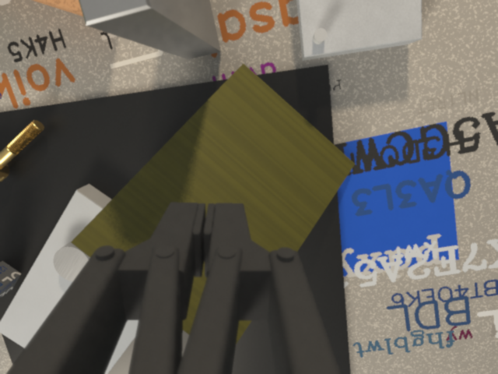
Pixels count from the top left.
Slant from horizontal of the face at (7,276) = 90 degrees
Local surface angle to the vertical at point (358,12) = 90 degrees
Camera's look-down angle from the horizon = 74 degrees
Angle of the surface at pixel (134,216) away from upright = 53 degrees
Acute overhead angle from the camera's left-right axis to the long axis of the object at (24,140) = 38 degrees
